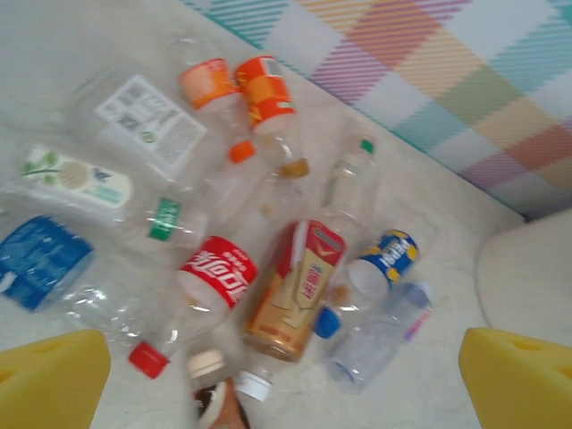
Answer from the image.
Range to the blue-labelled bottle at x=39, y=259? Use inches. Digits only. 9.6
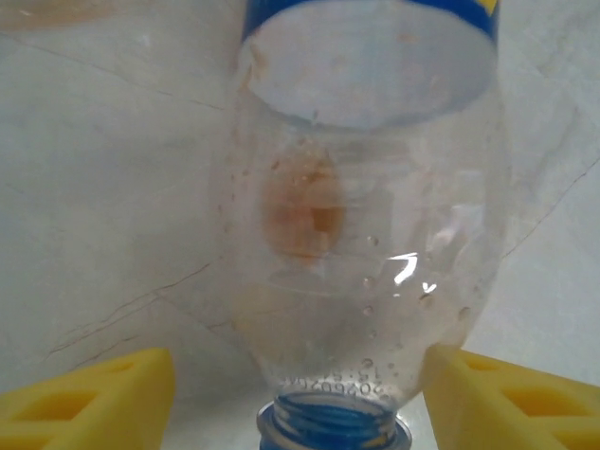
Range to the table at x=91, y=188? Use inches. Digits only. 3.9
